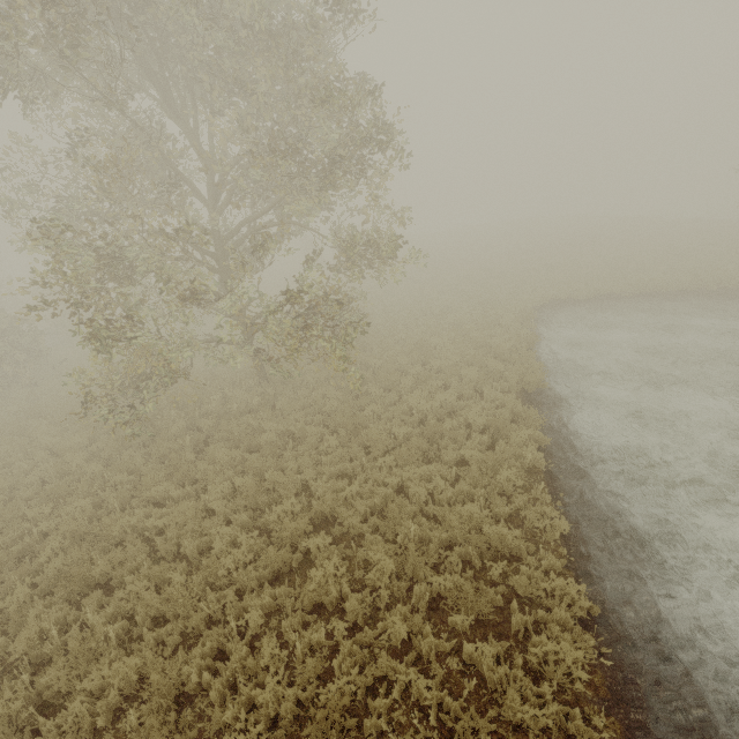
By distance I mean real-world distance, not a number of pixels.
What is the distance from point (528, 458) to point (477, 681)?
468cm

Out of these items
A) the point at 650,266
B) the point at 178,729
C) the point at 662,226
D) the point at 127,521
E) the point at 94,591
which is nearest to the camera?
the point at 178,729

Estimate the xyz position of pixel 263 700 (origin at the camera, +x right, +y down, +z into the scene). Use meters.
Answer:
(-1.41, 4.41, 4.93)

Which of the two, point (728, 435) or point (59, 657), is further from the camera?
point (728, 435)

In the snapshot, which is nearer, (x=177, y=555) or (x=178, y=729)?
(x=178, y=729)

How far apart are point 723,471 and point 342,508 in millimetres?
8325

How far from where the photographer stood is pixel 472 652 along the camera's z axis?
5.23m

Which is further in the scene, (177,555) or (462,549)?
(177,555)

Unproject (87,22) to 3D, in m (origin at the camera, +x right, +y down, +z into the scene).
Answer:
(-5.49, -6.75, 7.19)

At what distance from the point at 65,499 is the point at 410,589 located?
926 cm

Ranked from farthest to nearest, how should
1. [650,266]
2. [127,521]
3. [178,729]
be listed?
[650,266] → [127,521] → [178,729]

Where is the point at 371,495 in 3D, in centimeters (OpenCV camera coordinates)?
(4, 283, 828)

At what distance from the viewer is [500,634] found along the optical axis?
5578 mm

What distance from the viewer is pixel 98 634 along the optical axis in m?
5.85

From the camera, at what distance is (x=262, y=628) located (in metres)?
6.00

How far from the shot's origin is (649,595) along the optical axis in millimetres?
5883

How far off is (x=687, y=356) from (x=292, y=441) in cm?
1345

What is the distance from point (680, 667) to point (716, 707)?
440 millimetres

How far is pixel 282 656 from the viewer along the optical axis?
18.0ft

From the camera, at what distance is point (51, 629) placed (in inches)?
250

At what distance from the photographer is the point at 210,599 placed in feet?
21.2

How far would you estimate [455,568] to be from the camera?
20.6 ft
